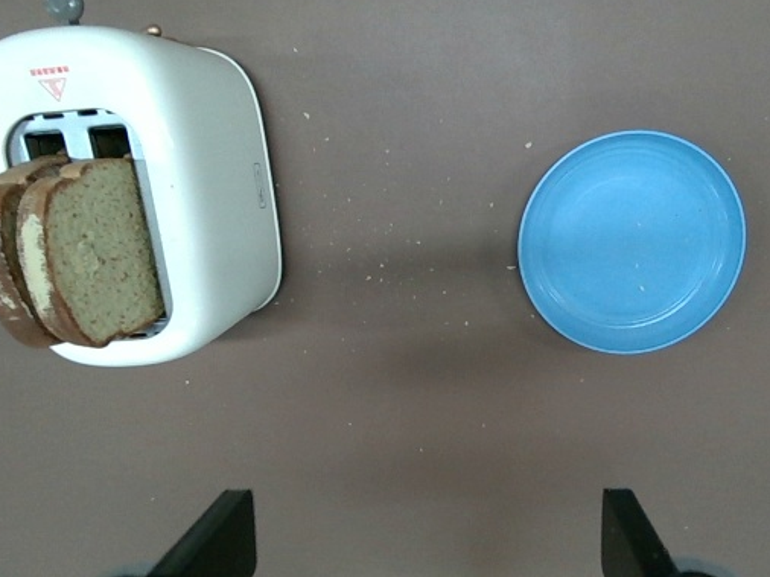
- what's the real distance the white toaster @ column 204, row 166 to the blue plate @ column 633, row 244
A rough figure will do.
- 36 cm
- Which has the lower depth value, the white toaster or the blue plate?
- the white toaster
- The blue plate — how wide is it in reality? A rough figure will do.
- 20 cm
